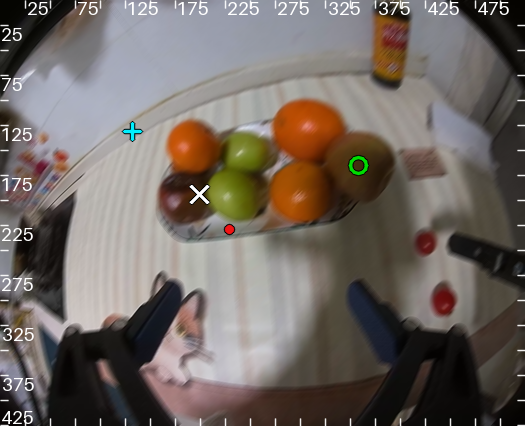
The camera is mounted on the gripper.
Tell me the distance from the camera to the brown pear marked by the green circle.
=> 143 mm
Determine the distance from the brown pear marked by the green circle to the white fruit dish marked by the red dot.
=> 153 mm
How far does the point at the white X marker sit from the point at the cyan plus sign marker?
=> 348 mm
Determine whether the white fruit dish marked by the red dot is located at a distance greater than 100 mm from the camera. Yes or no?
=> yes
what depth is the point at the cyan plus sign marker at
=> 372 mm
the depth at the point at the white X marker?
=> 209 mm
